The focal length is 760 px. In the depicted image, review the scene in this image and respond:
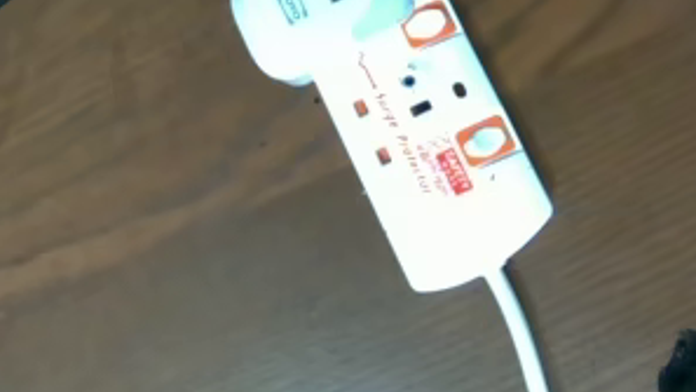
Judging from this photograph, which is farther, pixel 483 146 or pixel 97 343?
pixel 97 343

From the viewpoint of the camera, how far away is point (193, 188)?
1.178 ft

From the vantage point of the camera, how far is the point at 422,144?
0.318 m

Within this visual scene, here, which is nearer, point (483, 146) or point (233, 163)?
point (483, 146)

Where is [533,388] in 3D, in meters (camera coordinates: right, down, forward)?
(0.073, 0.077, 0.324)

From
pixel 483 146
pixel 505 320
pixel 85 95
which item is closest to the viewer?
pixel 483 146

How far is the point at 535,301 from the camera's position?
13.28 inches

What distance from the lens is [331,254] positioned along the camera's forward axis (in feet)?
1.149

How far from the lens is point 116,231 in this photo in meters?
0.366

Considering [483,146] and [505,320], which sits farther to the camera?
[505,320]

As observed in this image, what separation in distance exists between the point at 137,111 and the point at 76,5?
0.212 feet

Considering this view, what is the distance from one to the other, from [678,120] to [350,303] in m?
0.157

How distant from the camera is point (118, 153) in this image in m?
0.365

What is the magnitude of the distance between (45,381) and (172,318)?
7.6cm

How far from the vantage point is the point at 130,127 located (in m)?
0.364

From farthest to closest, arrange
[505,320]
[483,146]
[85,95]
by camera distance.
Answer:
[85,95], [505,320], [483,146]

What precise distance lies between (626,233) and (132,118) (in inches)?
8.99

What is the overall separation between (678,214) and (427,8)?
0.434 ft

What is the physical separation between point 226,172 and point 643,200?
0.181 metres

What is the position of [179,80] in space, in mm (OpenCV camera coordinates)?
(-82, -56, 360)

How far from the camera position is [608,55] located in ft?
1.097

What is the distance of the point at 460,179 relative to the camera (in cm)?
31.6

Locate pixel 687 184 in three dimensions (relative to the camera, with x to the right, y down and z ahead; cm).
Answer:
(13.7, -0.6, 33.0)
